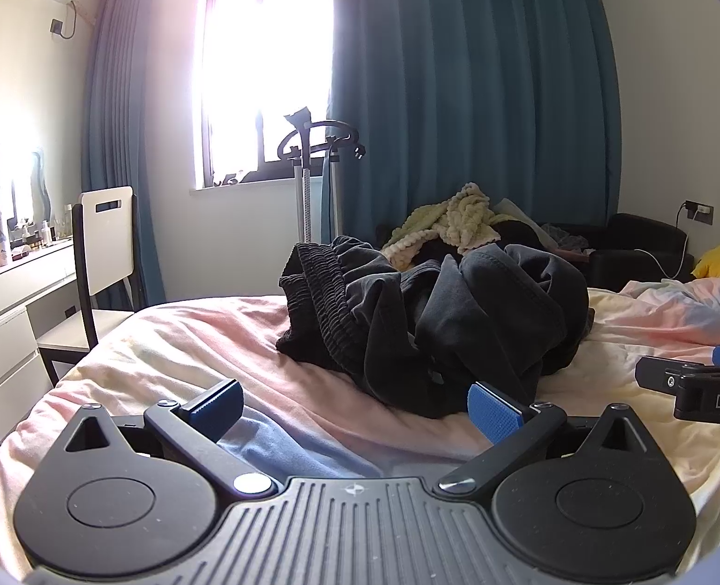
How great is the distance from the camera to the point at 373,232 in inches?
66.03

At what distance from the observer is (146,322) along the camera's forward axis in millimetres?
500

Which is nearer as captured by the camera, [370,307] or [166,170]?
[370,307]

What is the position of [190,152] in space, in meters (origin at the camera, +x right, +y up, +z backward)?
(-0.889, 0.744, -1.591)

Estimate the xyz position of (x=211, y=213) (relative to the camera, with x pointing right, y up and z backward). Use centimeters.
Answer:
(-77.6, 41.9, -168.5)

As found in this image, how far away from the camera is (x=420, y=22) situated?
52.04 inches

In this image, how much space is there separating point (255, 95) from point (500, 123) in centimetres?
127.6

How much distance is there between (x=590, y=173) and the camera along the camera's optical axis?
1607 mm

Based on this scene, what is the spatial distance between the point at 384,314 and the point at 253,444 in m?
0.18

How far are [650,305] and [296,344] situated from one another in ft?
2.15

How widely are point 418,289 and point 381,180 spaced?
1.26 metres

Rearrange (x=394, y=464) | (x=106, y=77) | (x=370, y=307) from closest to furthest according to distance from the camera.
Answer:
(x=394, y=464), (x=370, y=307), (x=106, y=77)

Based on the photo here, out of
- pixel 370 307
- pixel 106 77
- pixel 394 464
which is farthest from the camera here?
pixel 106 77

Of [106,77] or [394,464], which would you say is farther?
[106,77]

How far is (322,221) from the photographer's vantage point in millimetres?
1475

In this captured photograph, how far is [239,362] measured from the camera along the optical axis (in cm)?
43.4

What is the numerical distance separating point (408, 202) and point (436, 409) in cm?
142.7

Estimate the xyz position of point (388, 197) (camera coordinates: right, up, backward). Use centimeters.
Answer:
(13.8, 45.4, -163.6)

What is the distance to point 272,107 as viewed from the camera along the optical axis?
1.62m

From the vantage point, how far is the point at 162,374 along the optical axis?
38.6 centimetres

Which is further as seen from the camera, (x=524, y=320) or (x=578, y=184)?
(x=578, y=184)

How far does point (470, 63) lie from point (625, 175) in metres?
1.13

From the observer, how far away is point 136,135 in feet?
4.77
